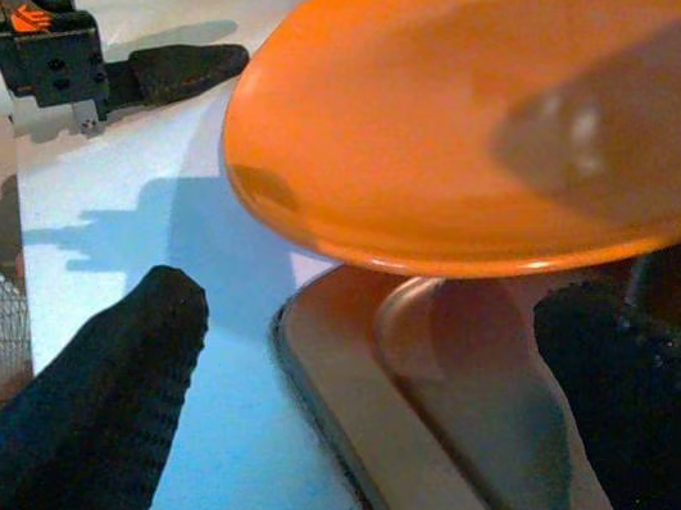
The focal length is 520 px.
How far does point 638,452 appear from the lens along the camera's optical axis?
0.235ft

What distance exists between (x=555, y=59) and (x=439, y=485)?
0.167 metres

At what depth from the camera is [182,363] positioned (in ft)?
0.286

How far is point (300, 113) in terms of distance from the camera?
21.8 cm

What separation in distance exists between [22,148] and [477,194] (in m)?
0.258

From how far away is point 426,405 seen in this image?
0.406ft

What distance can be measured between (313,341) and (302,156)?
0.080 metres

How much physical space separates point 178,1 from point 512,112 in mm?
324

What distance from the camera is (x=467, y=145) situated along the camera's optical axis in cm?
18.0

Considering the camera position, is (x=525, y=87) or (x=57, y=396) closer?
(x=57, y=396)

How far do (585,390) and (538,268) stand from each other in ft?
0.098

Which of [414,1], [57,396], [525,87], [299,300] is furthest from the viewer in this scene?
[414,1]

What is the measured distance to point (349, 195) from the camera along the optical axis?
175 mm

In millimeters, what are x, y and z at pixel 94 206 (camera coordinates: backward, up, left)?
(-230, 22, 111)

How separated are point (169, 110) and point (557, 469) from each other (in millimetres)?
249

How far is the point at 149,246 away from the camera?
0.656 ft

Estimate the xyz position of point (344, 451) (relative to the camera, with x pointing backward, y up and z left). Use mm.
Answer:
(-121, -47, -1)

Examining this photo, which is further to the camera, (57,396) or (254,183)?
(254,183)

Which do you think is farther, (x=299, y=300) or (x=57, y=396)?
(x=299, y=300)

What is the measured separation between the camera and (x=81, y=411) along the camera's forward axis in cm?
6.0

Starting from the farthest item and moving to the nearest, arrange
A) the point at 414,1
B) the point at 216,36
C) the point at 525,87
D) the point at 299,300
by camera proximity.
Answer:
the point at 216,36 > the point at 414,1 > the point at 525,87 > the point at 299,300

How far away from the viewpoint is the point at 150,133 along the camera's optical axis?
0.860 ft

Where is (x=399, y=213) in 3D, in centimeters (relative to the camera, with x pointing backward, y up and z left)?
(-16.4, 1.3, -1.9)
